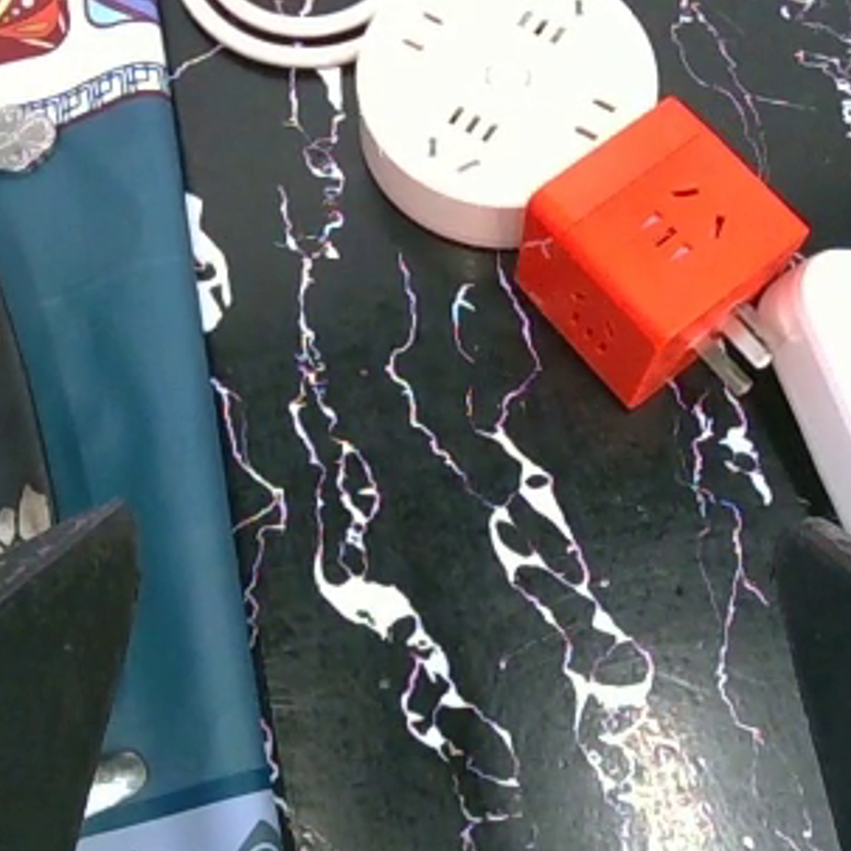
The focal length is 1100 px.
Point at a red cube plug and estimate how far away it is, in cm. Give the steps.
Pixel: (658, 234)
Endpoints: (560, 330), (734, 155)
Span in the image = sqrt((734 - 560)^2 + (330 - 155)^2) = 247 px
Physical span: about 7.3 cm
Distance from the camera = focal length * physical span / span in the image = 1100 * 7.3 / 247 = 32.5 cm
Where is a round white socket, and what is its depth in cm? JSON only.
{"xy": [504, 66], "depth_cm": 36.3}
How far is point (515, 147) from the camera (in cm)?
35.2
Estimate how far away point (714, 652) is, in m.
0.329
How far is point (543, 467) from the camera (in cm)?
34.6
